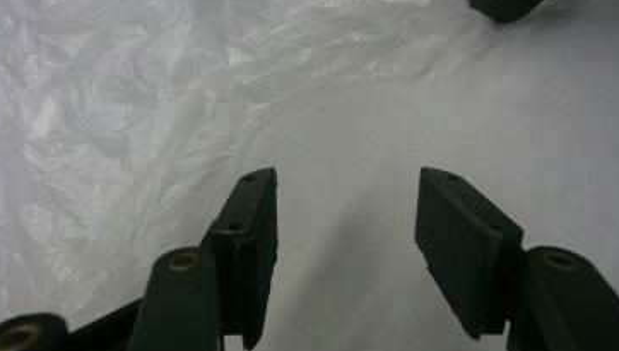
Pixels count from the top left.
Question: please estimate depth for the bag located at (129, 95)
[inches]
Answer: 7.2

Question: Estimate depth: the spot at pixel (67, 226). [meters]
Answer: 0.160

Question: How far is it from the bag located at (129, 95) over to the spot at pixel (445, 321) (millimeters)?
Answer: 172

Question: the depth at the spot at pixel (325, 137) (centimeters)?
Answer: 15.7

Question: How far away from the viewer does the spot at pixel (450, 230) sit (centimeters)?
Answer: 7.9

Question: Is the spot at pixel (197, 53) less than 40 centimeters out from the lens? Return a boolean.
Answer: true

